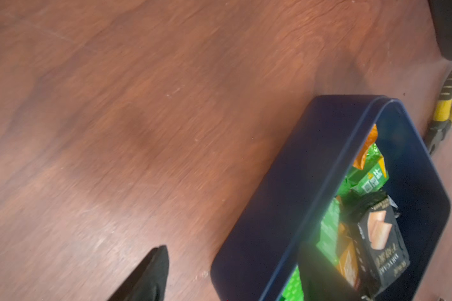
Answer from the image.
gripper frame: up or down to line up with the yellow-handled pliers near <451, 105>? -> down
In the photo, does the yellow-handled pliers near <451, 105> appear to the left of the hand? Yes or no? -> no
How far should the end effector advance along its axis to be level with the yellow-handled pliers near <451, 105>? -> 22.9 cm
